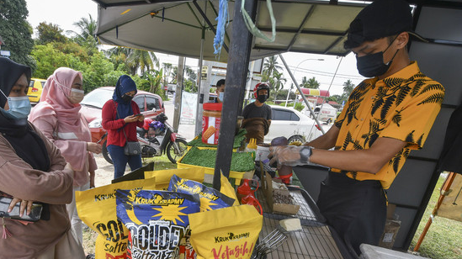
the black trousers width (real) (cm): 33.4
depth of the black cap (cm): 95.8
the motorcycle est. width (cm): 63.7
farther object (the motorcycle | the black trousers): motorcycle
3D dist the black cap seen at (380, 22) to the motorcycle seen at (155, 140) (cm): 375.5
